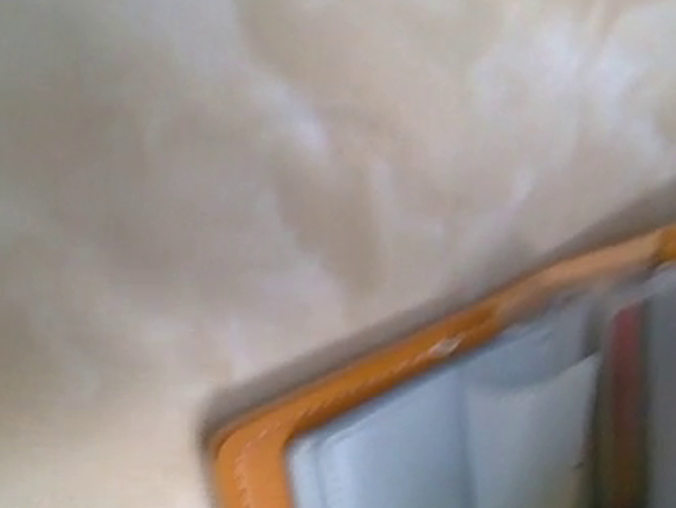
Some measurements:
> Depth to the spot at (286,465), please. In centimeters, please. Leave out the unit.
12.5
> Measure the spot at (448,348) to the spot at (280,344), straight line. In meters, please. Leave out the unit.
0.033
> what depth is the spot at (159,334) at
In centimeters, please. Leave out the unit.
11.4
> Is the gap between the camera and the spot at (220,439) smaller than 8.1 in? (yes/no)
Yes
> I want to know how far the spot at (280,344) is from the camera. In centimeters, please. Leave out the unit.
12.6
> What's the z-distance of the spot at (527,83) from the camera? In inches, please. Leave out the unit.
5.7
